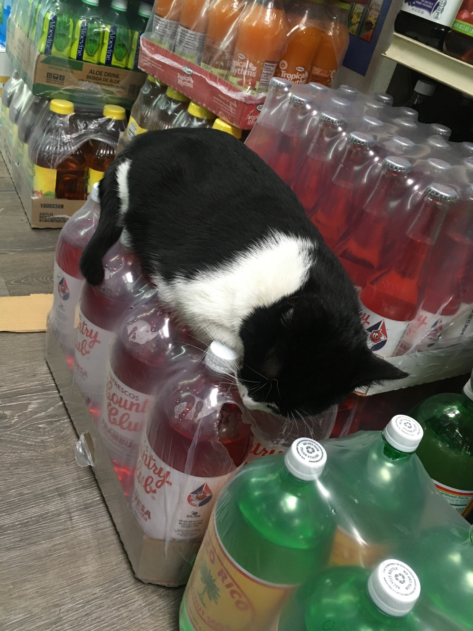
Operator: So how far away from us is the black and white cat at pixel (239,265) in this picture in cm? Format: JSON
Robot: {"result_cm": 65.9}
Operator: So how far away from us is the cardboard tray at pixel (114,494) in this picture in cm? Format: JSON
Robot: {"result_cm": 70.1}
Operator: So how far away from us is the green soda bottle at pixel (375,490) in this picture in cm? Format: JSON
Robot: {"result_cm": 54.9}
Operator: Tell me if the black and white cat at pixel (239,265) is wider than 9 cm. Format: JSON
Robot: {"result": true}
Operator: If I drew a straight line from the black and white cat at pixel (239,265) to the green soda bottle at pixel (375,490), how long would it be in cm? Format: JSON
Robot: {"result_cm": 24.1}
